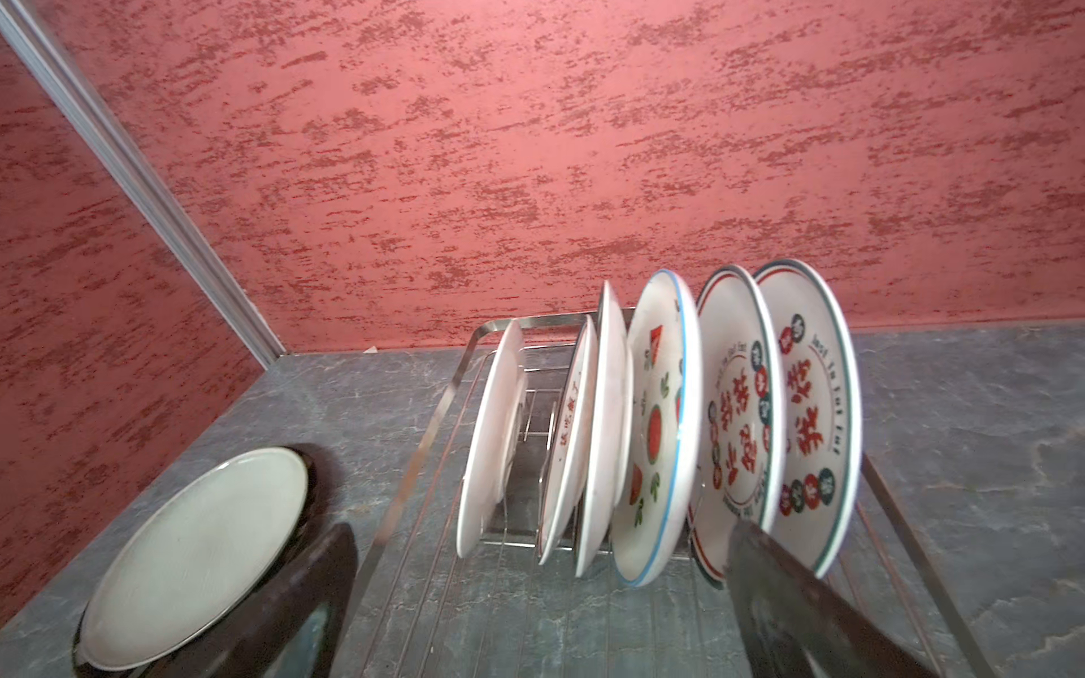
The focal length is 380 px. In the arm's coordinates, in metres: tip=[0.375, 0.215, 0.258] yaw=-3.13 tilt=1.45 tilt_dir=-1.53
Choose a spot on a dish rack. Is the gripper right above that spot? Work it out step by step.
Dish rack: at (487, 613)
Spot straight below the gripper: below the picture
Error right in the picture ~ -0.101 m
Error up in the picture ~ 0.088 m
Picture right, in the arm's axes = (cos(yaw), sin(yaw)) = (cos(-3.13), sin(-3.13)) = (-1.000, -0.012)
Picture up, in the arm's axes = (-sin(yaw), cos(yaw)) = (0.012, -1.000)
Move = error right * picture right + error up * picture up = -0.101 * (-1.000, -0.012) + 0.088 * (0.012, -1.000) = (0.102, -0.087) m
Goal = tip + move = (0.375, 0.215) + (0.102, -0.087) = (0.477, 0.128) m
Distance to move = sqrt(0.102**2 + (-0.087)**2) = 0.134 m
Lined up (within 0.02 m)? 0.134 >= 0.02, so no
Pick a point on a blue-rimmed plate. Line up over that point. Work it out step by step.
Blue-rimmed plate: at (823, 422)
Spot straight below the gripper: below the picture
Error right in the picture ~ 0.132 m
Error up in the picture ~ 0.085 m
Picture right, in the arm's axes = (cos(yaw), sin(yaw)) = (cos(-3.13), sin(-3.13)) = (-1.000, -0.012)
Picture up, in the arm's axes = (-sin(yaw), cos(yaw)) = (0.012, -1.000)
Move = error right * picture right + error up * picture up = 0.132 * (-1.000, -0.012) + 0.085 * (0.012, -1.000) = (-0.131, -0.087) m
Goal = tip + move = (0.375, 0.215) + (-0.131, -0.087) = (0.244, 0.128) m
Distance to move = sqrt((-0.131)**2 + (-0.087)**2) = 0.157 m
Lined up to begin with (within 0.02 m)? 0.157 >= 0.02, so no
